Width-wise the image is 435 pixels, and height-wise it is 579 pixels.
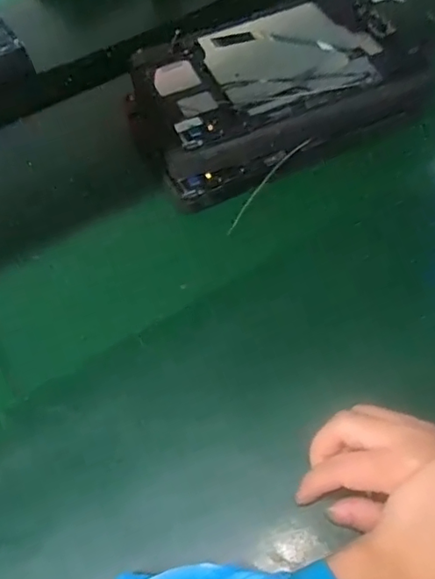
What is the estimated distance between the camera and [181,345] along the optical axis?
0.66 meters

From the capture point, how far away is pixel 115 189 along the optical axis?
24.74 inches

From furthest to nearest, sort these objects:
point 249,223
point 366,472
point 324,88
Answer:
point 249,223, point 324,88, point 366,472

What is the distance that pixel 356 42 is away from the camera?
0.51 m

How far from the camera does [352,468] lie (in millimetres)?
308

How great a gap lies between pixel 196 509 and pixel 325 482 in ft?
1.35

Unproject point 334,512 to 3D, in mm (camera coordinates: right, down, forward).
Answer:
(73, 139, 328)

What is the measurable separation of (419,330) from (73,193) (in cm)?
45.5

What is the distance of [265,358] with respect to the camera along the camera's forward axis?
26.23 inches

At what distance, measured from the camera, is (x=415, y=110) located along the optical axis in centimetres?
46.4

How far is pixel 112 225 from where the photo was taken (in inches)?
25.27

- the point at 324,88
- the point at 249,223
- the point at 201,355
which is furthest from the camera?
the point at 201,355

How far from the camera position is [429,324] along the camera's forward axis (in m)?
0.66

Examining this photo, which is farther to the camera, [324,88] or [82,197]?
[82,197]

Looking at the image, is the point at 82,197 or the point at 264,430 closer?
the point at 82,197

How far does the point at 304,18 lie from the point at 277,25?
0.03 metres

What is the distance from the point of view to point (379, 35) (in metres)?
0.51

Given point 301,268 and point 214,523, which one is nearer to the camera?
point 301,268

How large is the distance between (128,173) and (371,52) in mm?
291

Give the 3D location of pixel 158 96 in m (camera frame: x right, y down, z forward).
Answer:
(-0.055, -0.178, 0.489)

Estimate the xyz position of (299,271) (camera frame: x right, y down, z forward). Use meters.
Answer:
(0.095, -0.021, 0.615)

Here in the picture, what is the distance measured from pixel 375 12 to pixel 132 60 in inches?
9.48

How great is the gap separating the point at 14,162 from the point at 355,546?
1.717ft
